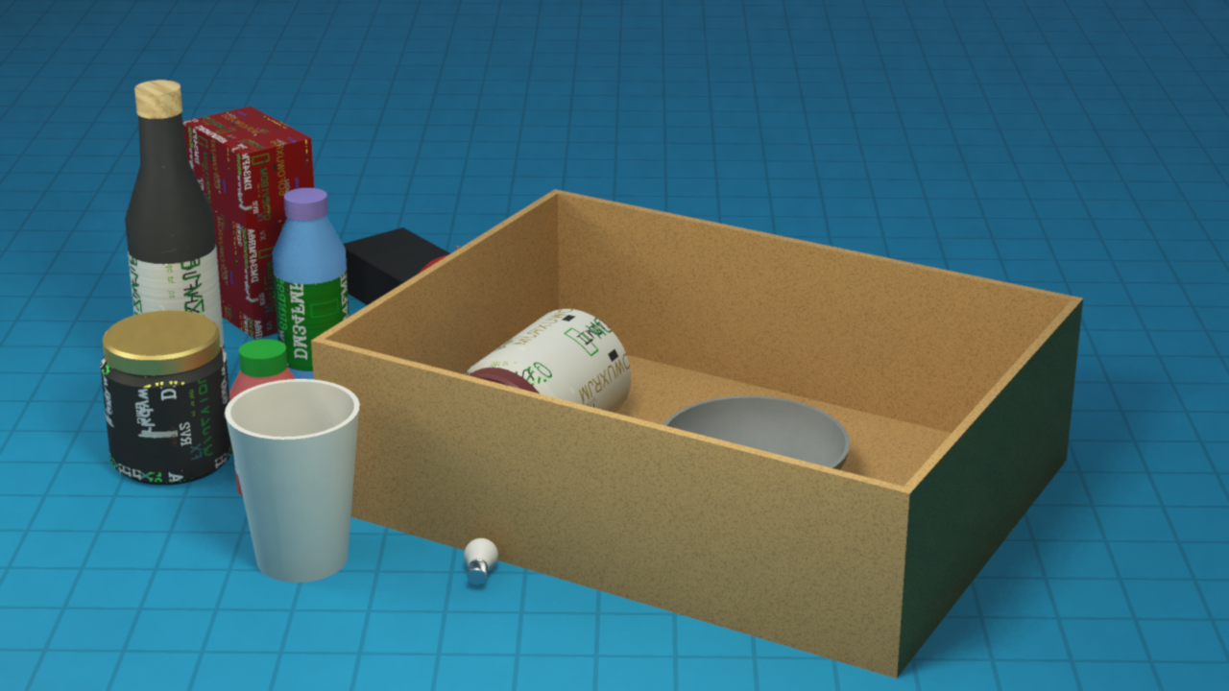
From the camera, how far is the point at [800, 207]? 1.89 m
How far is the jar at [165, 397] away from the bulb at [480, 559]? 0.24 m
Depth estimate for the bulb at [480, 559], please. 1.32 m
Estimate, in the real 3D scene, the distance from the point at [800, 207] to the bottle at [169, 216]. 0.62 m
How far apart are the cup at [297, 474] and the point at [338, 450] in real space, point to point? 0.03 m
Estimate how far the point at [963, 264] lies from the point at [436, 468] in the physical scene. 0.60 m
